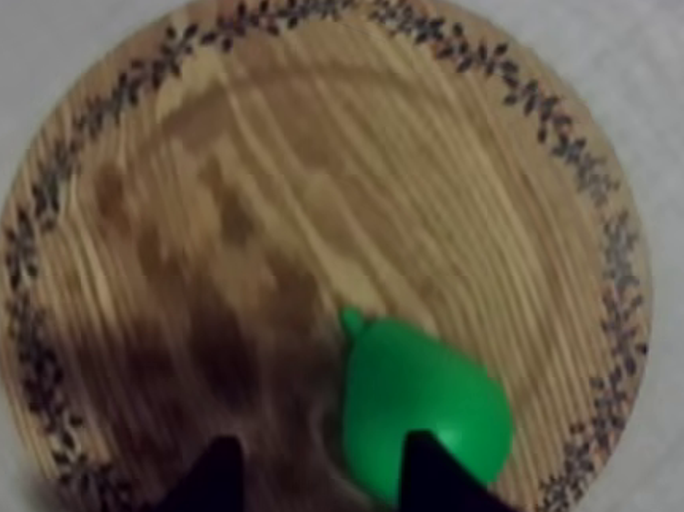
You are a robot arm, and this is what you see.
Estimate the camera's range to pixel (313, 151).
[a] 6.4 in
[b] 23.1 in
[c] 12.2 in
c
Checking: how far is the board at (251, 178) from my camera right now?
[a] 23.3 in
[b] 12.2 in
b
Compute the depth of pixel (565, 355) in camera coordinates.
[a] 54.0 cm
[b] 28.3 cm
b
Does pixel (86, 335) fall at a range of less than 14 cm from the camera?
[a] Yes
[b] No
b
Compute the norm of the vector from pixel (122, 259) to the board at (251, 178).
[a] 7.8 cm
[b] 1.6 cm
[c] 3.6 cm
a
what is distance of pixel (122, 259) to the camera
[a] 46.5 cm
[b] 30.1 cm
b
